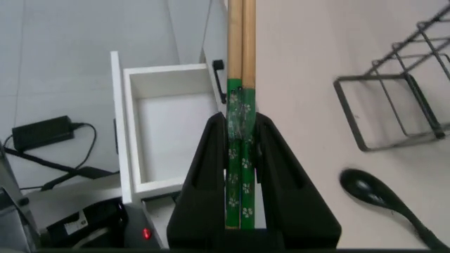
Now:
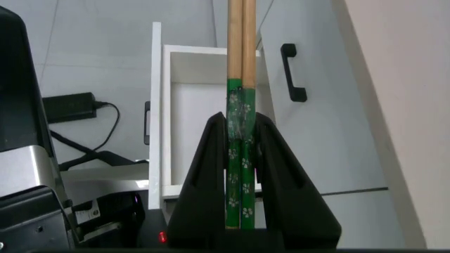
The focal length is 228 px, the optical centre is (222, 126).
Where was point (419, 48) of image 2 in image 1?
[291, 60]
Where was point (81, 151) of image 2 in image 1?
[64, 170]
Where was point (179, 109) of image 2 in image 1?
[146, 121]
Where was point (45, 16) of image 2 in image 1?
[11, 49]
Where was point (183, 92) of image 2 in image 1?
[148, 106]
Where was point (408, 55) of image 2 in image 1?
[282, 66]
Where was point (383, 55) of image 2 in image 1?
[263, 68]
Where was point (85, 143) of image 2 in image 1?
[66, 163]
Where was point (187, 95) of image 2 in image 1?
[152, 108]
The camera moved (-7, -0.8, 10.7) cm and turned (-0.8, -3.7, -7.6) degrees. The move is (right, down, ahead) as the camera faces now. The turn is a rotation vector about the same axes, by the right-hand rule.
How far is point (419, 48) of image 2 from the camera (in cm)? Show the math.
Same point in image 1: (291, 60)
Lens distortion: small
Corrected for the turn = (291, 60) rotated by (0.8, 3.7, 7.6) degrees = (316, 66)
Disparity in x = 316 - 419 = -103 px
Pixels from centre = 316 - 222 = 94 px
Depth = (focal length * move right - pixels from centre * move ahead) / disparity = (228 * (-7) - 94 * 10.7) / (-103) = (-1596 - 1005.8) / (-103) = -2601.8 / (-103) = 25.3 cm
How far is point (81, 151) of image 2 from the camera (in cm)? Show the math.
Same point in image 1: (64, 170)
Lens distortion: small
Corrected for the turn = (64, 170) rotated by (0.8, 3.7, 7.6) degrees = (81, 146)
Disparity in y = 146 - 151 = -5 px, too small to triangulate
Depth ~ 87.8 cm
